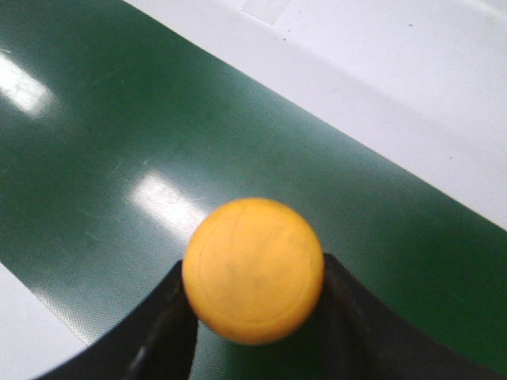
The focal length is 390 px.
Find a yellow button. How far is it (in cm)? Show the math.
Location: (254, 260)
Opposite edges: (209, 326), (298, 215)
Size in the image = √((298 − 209)² + (326 − 215)²) = 142 px
Real size ≈ 3.7 cm
Distance = focal length × real size ÷ size in the image = 390 × 3.7 ÷ 142 = 10.2 cm
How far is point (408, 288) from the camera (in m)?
0.170
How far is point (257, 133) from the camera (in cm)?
20.1
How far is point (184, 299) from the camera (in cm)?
9.7
